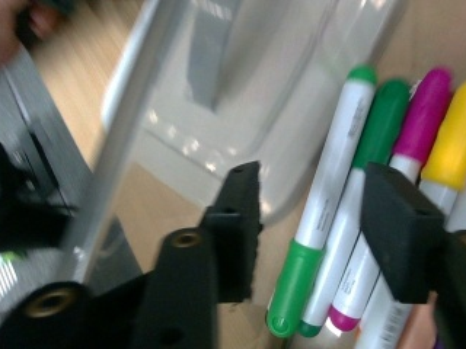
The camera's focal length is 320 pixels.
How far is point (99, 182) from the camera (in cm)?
24.8
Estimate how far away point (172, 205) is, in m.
0.220
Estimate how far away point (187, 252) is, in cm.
6.7
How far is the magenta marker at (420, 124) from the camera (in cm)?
15.0
